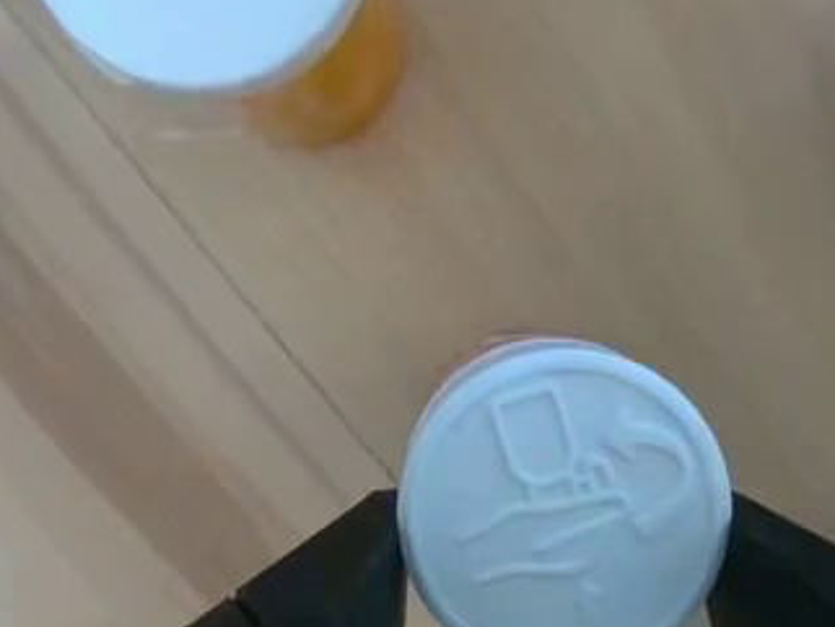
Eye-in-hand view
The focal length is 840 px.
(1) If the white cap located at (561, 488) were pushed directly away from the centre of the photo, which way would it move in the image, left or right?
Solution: Right.
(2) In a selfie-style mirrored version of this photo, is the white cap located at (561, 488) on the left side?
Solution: Yes.
